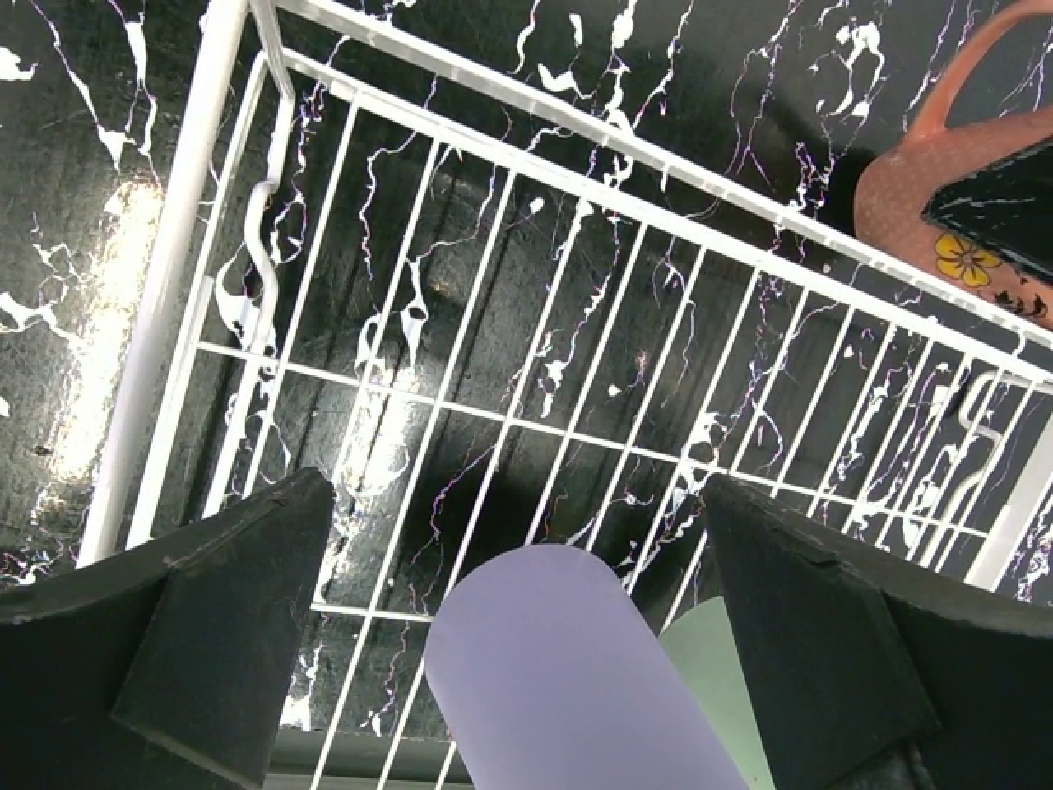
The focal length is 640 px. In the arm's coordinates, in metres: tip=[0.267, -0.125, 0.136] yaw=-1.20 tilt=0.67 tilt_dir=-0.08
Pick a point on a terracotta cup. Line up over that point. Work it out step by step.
Terracotta cup: at (938, 155)
Where the gripper would land: (438, 386)
Gap right in the image ≈ 0.187 m
Gap up in the image ≈ 0.085 m
Image right, in the arm's axes = (cos(yaw), sin(yaw)) = (cos(-1.20), sin(-1.20)) = (0.362, -0.932)
Image up, in the arm's axes = (-sin(yaw), cos(yaw)) = (0.932, 0.362)
Move = gap right × image right + gap up × image up = 0.187 × (0.362, -0.932) + 0.085 × (0.932, 0.362) = (0.147, -0.144) m
Target = tip + move = (0.267, -0.125) + (0.147, -0.144) = (0.414, -0.269) m
Length of the move = √(0.147² + (-0.144)²) = 0.206 m
Lined up already (within 0.02 m)? 0.206 ≥ 0.02, so no
